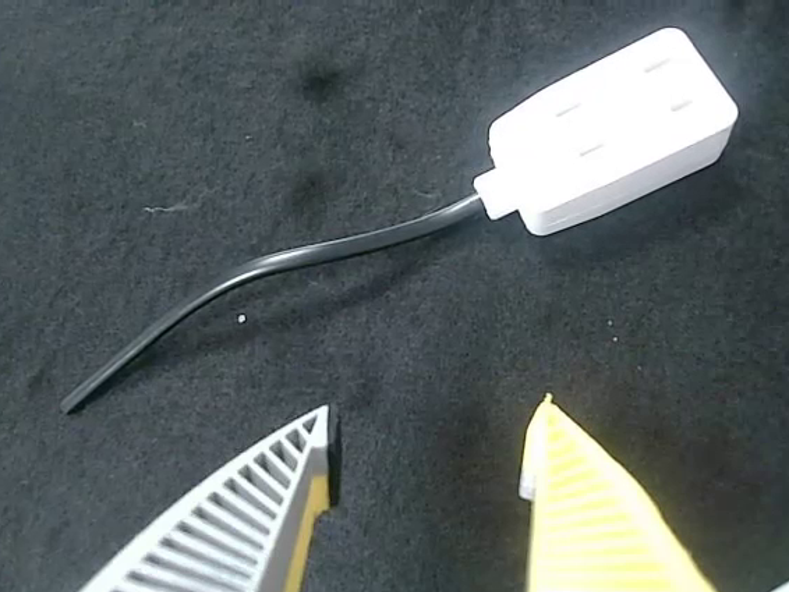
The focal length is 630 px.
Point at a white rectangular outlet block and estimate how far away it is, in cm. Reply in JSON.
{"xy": [611, 128], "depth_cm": 14.6}
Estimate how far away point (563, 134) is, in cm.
14.9
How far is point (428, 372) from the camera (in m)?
0.161
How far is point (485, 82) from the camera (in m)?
0.181
